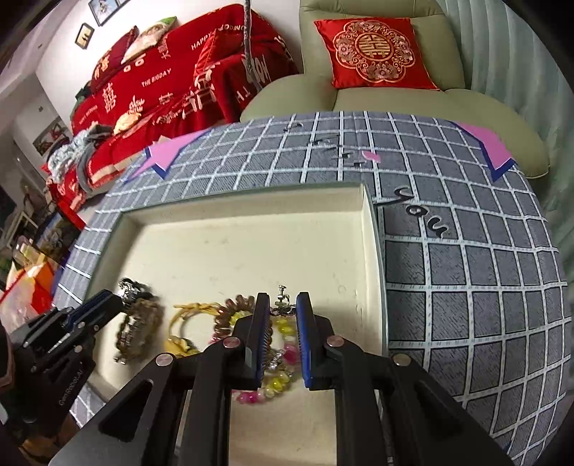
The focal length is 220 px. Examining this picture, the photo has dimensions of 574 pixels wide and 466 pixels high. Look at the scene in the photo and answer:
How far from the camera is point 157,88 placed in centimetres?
108.4

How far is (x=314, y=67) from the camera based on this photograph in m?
0.72

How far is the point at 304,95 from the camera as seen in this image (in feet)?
1.70

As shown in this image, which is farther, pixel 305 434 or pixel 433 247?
pixel 433 247

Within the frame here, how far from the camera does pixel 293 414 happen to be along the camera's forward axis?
113 millimetres

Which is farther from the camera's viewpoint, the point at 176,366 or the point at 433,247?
the point at 433,247

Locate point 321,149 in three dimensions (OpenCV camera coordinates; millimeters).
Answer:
(49, -117, 249)

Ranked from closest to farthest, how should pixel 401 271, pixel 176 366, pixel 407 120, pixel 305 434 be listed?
pixel 176 366 → pixel 305 434 → pixel 401 271 → pixel 407 120

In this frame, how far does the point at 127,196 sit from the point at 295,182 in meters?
0.31

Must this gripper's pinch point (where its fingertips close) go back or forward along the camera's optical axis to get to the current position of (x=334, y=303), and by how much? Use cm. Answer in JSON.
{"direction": "forward", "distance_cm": 2.1}

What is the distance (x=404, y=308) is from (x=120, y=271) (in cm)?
30.0

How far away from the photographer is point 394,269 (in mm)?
152

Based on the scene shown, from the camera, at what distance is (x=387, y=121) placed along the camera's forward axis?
260mm

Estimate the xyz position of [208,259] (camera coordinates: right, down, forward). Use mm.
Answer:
(-67, 13, 196)

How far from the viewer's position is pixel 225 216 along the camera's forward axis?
21.5cm

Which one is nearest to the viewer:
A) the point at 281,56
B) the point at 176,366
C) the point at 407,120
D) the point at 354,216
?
the point at 176,366

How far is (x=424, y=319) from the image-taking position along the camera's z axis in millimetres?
126

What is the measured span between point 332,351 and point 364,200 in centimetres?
12.6

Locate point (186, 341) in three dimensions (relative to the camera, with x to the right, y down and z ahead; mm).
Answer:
(-76, 78, 155)

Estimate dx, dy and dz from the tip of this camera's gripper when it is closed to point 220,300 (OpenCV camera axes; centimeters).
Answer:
(-5.0, 0.8, 4.1)

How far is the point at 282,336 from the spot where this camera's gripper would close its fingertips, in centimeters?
2.9

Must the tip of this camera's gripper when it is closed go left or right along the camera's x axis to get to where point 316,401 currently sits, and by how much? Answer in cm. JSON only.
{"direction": "right", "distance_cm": 2.2}

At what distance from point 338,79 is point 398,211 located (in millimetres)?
734

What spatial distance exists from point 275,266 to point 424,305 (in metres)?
0.12

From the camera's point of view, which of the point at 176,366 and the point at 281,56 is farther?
the point at 281,56

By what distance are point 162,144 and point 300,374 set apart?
0.51 metres

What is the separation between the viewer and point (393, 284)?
0.15m
